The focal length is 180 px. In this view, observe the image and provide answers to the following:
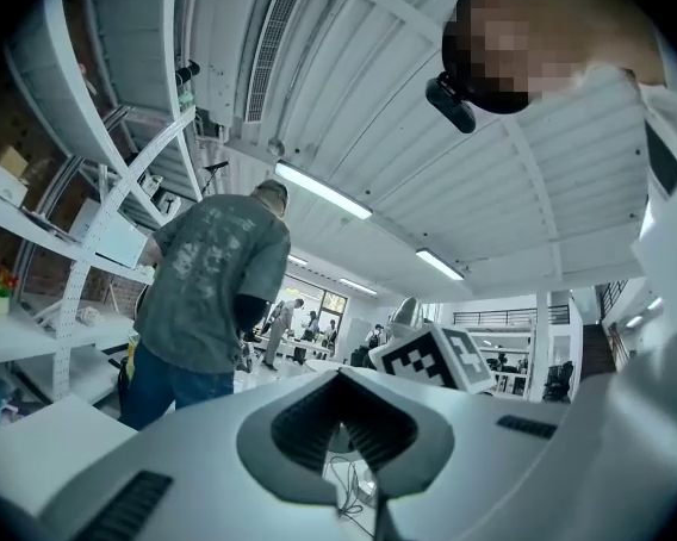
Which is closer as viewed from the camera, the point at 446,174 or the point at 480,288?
the point at 446,174

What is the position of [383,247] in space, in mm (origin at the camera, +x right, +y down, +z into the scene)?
(853, -450, 3387)

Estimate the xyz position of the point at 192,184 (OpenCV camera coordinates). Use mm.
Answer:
(-1156, -706, 1141)

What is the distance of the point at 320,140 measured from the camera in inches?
68.00

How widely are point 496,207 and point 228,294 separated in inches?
109.13

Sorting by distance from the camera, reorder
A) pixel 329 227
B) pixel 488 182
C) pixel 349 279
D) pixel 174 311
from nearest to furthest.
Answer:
pixel 174 311 → pixel 488 182 → pixel 329 227 → pixel 349 279

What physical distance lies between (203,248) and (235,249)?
0.101 m

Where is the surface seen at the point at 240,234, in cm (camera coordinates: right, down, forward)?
(-30.6, -11.6, 52.0)

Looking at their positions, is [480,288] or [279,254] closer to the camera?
[279,254]

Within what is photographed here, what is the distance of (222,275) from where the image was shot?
0.475 m

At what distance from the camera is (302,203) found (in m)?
2.791

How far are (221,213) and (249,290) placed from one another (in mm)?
281

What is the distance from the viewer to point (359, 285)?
4818 mm

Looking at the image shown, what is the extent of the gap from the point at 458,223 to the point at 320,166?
2.032m

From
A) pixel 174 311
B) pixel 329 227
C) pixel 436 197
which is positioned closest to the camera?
pixel 174 311

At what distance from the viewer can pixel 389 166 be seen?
6.029 ft

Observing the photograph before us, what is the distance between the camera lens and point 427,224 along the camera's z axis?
2.516m

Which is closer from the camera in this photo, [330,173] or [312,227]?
[330,173]

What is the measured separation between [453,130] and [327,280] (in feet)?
14.241

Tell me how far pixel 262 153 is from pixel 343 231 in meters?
1.822

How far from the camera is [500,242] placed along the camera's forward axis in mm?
2258

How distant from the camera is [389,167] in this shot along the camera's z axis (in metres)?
1.851

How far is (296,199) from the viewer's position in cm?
273.7
